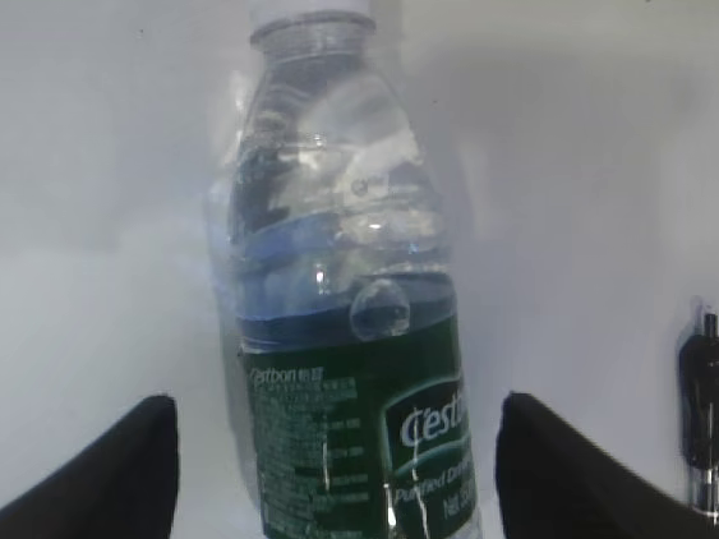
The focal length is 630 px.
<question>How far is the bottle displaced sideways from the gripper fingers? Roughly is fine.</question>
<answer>2 mm right</answer>
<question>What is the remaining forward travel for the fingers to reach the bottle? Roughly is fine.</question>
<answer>About 37 mm</answer>
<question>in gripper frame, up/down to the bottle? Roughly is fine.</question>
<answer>16 mm up</answer>
